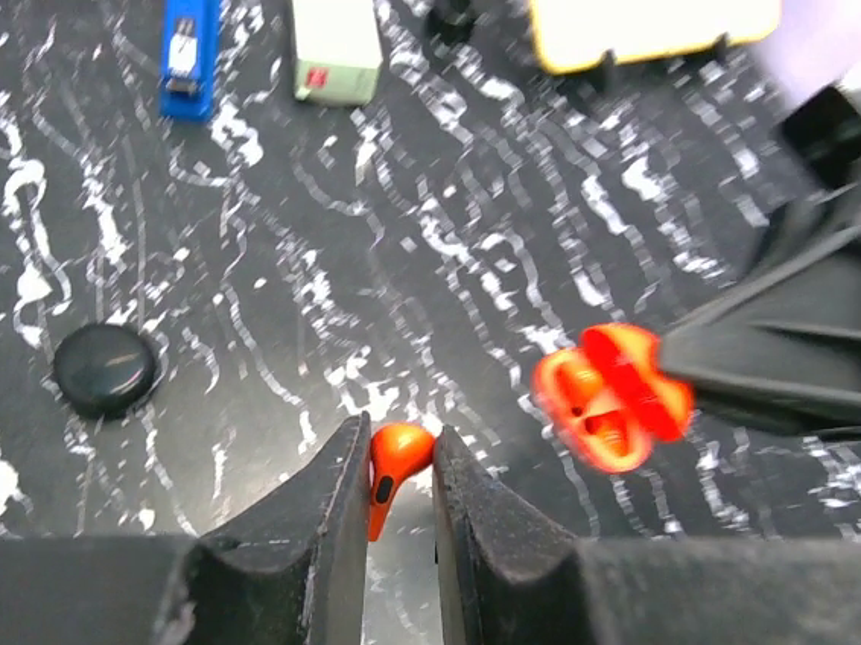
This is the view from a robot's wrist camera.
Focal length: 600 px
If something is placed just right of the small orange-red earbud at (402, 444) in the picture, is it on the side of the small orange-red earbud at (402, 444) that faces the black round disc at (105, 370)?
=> No
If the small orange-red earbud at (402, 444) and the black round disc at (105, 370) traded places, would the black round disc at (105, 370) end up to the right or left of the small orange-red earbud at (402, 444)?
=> Right
